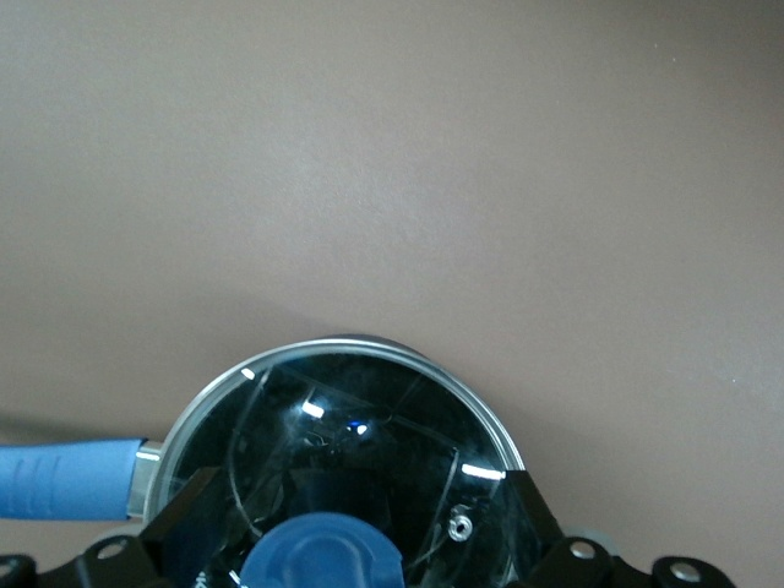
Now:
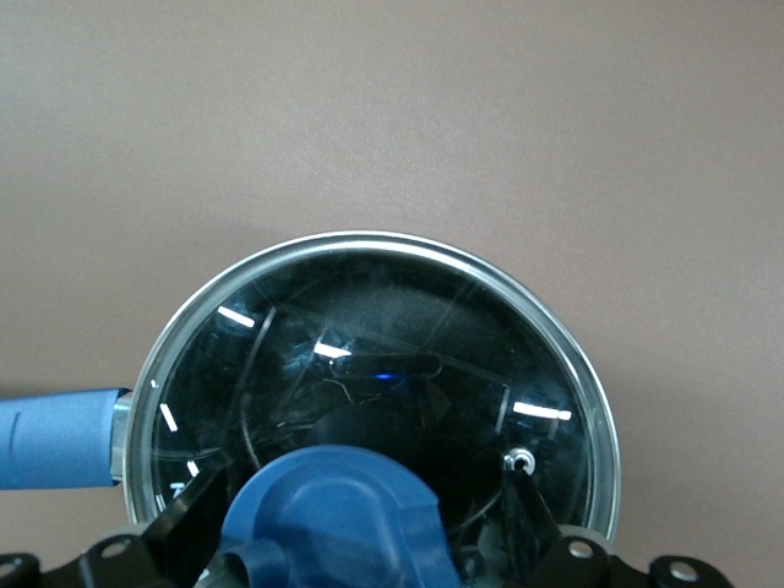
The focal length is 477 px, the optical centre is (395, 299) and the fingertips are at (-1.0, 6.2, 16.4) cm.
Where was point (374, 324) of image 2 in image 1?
[351, 389]
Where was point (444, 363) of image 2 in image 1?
[404, 426]
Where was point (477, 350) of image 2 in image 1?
[431, 417]
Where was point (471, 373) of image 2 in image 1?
[426, 434]
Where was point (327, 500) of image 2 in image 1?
[320, 551]
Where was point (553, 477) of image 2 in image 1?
[488, 533]
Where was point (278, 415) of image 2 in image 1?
[272, 461]
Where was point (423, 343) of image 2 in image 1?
[390, 406]
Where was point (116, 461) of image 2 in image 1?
[135, 499]
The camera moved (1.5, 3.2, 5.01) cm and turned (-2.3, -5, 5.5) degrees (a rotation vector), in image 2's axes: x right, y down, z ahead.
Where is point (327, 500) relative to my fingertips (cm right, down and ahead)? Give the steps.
Match in image 1: (320, 551)
Lens distortion: small
With the camera's turn undone = (320, 551) rotated by (2.3, 5, -5.5) degrees = (386, 529)
Parallax in x = 386 - 327 = 59 px
Pixels from centre = 386 - 395 = -9 px
Depth = (focal length · move right - pixels from centre · move ahead) / parallax = (477 · 1.5 - (-9) · 5.01) / 59 = (715.5 - (-45.09)) / 59 = 760.59 / 59 = 12.9 cm
Right of the camera = (x - centre x) · depth / focal length = (327 - 395) · 12.9 / 477 = -1.8 cm
Down from the camera = (y - centre y) · depth / focal length = (500 - 299) · 12.9 / 477 = 5.4 cm
From the fingertips = (right, down, depth) - fingertips = (-1.8, 5.4, 12.9) - (-1.0, 6.2, 16.4) = (-0.8, -0.8, -3.5) cm
Between the fingers? maybe
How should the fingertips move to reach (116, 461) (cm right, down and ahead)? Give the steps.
Match in image 1: (135, 499)
Lens distortion: small
With the camera's turn undone = (135, 499) rotated by (2.3, 5, -5.5) degrees = (208, 490)
Parallax in x = 208 - 116 = 92 px
Pixels from centre = 208 - 395 = -187 px
Depth = (focal length · move right - pixels from centre · move ahead) / parallax = (477 · 1.5 - (-187) · 5.01) / 92 = (715.5 - (-936.87)) / 92 = 1652.37 / 92 = 18.0 cm
Right of the camera ≈ -10.7 cm
Down from the camera ≈ 6.2 cm
From the fingertips = (right, down, depth) - fingertips = (-10.7, 6.2, 18.0) - (-1.0, 6.2, 16.4) = (-9.7, 0.0, 1.6) cm
Between the fingers? no
